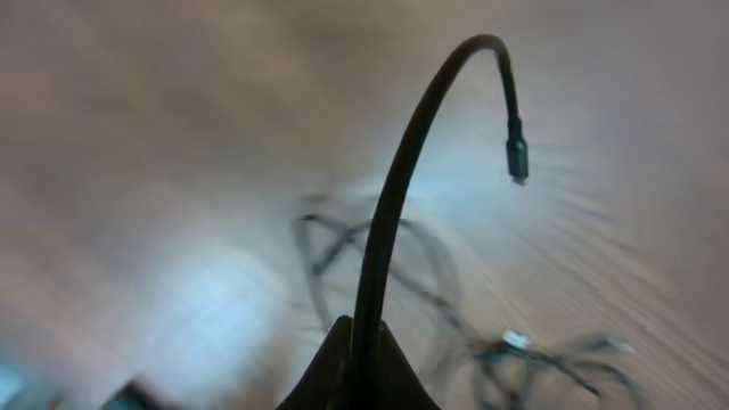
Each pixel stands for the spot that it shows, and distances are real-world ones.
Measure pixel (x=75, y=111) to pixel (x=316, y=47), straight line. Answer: 23.0 centimeters
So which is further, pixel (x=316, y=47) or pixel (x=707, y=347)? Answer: pixel (x=707, y=347)
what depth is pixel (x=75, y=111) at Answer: 33.7 centimeters
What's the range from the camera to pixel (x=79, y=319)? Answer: 38.1 centimeters
